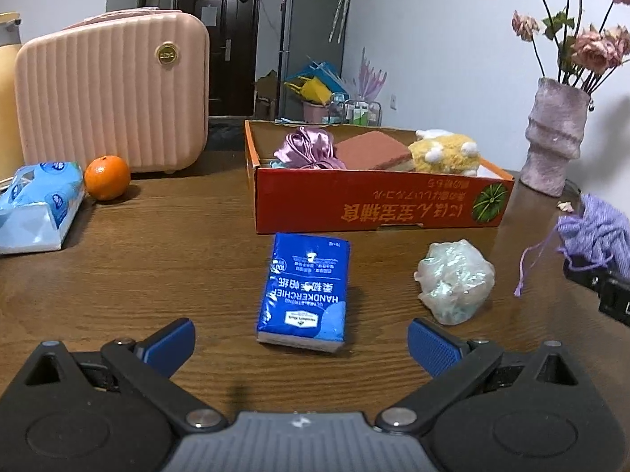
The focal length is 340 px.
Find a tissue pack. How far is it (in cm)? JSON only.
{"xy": [303, 312], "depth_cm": 20.3}
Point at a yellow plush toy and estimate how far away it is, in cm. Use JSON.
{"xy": [439, 151], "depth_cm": 34.6}
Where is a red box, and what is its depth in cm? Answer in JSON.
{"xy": [290, 201], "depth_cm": 32.1}
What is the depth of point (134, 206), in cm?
37.1
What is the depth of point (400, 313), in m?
0.252
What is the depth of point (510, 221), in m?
0.426
